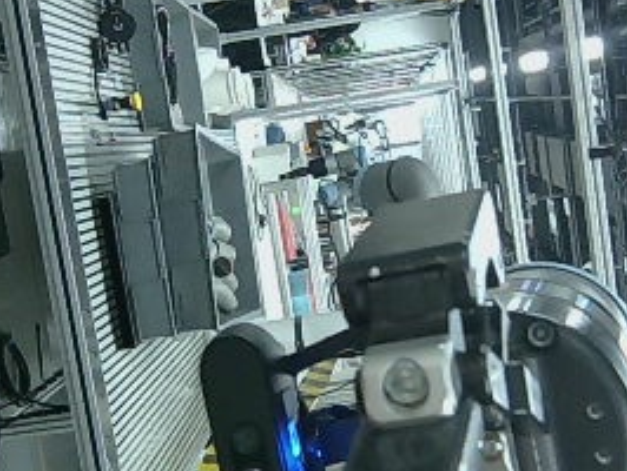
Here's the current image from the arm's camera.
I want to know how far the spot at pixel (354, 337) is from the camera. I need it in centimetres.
27.0 centimetres
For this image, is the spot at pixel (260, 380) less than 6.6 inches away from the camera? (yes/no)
no
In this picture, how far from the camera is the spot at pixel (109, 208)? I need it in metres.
1.964 metres
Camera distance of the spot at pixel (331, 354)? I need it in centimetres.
29.0 centimetres
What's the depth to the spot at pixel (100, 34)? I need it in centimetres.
213.2 centimetres
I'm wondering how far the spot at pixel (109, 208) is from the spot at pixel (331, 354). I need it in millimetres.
1715 millimetres
